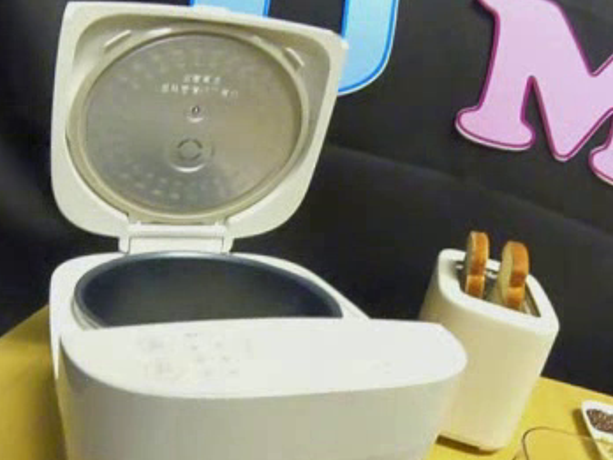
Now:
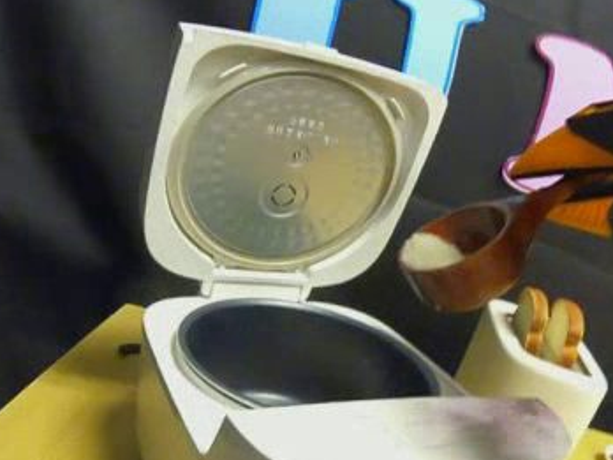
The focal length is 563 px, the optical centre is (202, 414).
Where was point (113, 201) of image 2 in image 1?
hidden
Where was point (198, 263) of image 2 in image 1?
[113, 221]
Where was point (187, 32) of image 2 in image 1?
[72, 5]
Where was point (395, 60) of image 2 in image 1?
[328, 21]
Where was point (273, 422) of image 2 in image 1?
[104, 343]
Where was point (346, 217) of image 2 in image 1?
[259, 168]
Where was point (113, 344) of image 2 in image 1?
hidden
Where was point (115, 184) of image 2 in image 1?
hidden
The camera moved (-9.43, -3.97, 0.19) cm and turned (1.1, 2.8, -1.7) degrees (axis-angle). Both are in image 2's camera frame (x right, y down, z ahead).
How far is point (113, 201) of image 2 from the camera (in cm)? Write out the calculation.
Match in image 1: hidden, so can't triangulate
Depth by eye ≈ 74.0 cm
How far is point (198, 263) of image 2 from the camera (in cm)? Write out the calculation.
Match in image 1: (113, 221)
Lens distortion: too large to triangulate
Depth by eye ≈ 46.6 cm
